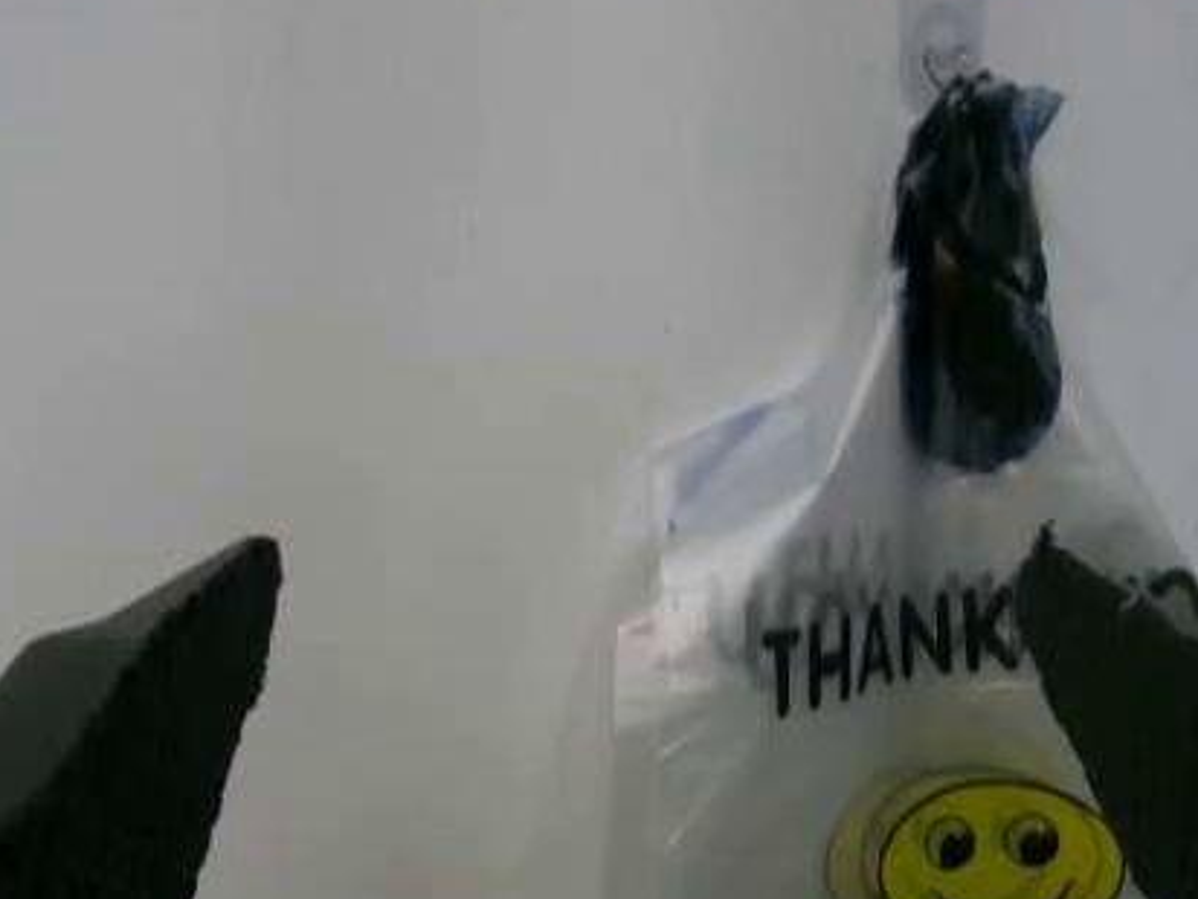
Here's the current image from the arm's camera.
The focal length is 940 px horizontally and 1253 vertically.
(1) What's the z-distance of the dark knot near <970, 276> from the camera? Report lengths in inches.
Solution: Maybe 15.6 in.
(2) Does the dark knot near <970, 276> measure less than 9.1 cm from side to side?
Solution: yes
